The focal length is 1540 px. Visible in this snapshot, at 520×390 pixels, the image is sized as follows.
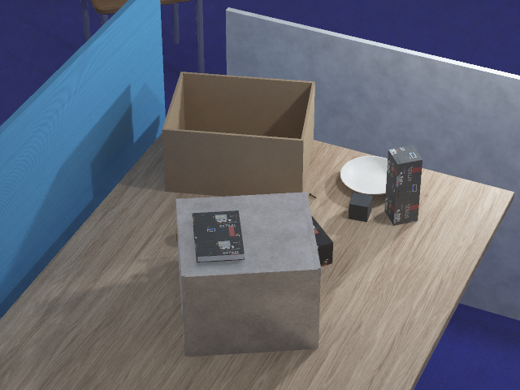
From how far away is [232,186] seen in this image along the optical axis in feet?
14.544

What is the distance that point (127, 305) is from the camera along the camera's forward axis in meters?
4.086

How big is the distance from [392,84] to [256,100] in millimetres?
502

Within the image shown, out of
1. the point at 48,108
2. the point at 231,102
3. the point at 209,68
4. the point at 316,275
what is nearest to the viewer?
the point at 316,275

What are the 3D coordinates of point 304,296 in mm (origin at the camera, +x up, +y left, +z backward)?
(-254, -110, -3842)

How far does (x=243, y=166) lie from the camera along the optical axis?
4385mm

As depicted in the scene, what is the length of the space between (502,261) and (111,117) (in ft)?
4.639

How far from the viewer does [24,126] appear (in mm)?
4063

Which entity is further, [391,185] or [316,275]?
[391,185]

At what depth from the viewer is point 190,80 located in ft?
15.042

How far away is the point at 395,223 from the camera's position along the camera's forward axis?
171.23 inches

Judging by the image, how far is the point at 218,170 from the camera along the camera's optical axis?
4.404m

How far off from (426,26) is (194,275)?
3170mm

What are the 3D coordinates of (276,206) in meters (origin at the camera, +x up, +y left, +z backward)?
(-0.030, -0.043, -3.988)

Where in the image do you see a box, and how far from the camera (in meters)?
(403, 185), 4.273 meters

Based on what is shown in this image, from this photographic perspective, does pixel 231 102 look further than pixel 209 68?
No

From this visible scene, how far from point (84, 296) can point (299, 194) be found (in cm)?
63.9

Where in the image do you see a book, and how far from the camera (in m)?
(218, 236), 3.860 m

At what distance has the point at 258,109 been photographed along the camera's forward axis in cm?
461.4
